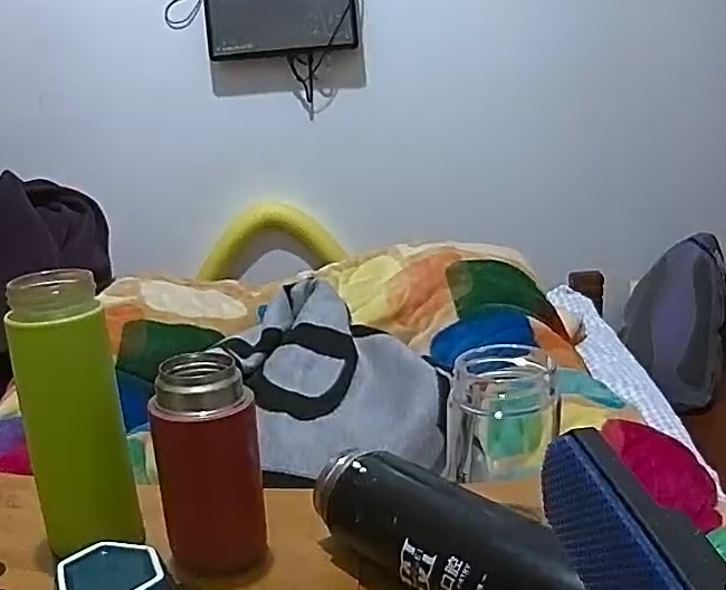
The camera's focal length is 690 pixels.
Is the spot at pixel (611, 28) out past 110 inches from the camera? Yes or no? no
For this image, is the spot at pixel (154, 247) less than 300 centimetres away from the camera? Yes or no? yes
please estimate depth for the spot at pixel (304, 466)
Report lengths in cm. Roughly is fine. around 61 centimetres
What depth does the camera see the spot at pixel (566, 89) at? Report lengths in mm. around 1821 millimetres
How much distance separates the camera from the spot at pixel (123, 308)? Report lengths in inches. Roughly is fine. around 41 inches
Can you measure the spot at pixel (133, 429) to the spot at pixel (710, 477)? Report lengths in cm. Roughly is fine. around 64 centimetres
